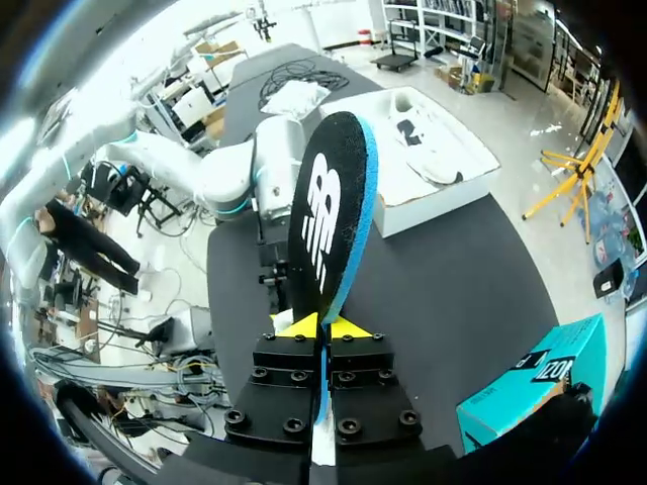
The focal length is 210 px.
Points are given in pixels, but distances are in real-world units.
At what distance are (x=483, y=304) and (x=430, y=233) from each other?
0.177 metres

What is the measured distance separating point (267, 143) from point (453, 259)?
15.64 inches

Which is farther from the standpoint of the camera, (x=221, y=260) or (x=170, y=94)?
(x=170, y=94)

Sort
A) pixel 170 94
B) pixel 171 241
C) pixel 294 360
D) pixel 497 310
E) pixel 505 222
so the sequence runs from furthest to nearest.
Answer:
1. pixel 170 94
2. pixel 171 241
3. pixel 505 222
4. pixel 497 310
5. pixel 294 360

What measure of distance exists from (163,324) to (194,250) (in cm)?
81.8

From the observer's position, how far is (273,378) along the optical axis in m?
0.067

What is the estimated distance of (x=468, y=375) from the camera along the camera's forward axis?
252mm

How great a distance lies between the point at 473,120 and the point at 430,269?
2.222 m

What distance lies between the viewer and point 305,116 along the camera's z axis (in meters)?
0.657

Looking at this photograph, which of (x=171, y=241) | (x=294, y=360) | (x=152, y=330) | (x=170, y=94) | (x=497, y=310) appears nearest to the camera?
(x=294, y=360)

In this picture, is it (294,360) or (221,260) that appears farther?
(221,260)

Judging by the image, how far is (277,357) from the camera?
74 millimetres

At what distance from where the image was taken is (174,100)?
8.437 ft

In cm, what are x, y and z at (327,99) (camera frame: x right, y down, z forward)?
(0.7, -53.3, 69.9)

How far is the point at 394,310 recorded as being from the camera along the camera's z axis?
1.117 ft

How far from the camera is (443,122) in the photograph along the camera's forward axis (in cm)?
41.9

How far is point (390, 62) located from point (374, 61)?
0.799 feet

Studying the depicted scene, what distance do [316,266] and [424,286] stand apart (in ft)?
0.984

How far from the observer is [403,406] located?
0.051 m

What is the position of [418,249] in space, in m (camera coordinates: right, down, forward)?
(0.175, 0.020, 0.378)

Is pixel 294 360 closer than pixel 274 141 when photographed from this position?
Yes

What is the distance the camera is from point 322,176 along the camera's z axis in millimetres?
112

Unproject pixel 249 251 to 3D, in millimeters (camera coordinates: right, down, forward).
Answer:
(-170, 28, 460)
